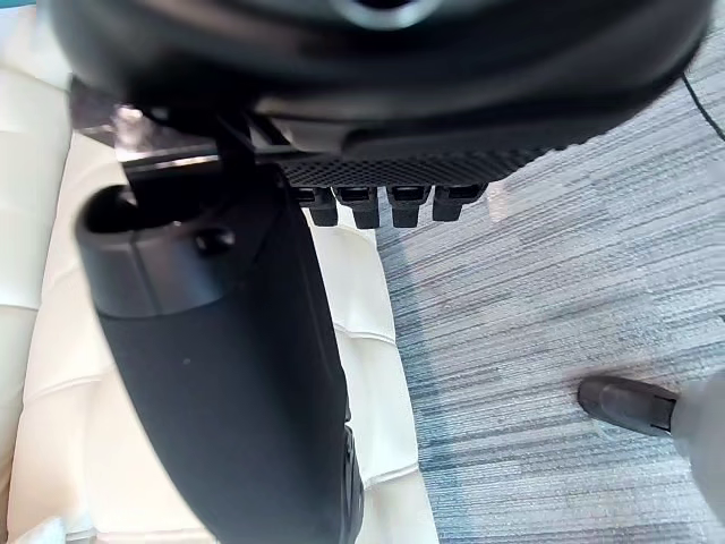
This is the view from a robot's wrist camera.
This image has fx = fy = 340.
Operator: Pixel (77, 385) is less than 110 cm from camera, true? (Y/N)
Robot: Y
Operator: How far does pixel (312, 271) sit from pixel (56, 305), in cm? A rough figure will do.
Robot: Around 66 cm
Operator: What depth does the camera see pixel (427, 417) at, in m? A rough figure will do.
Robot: Around 0.62 m
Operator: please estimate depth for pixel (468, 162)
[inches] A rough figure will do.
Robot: Around 3 in
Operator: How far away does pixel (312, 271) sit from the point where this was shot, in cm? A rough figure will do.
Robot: Around 7 cm
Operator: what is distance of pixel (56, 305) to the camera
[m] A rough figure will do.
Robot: Around 0.53 m
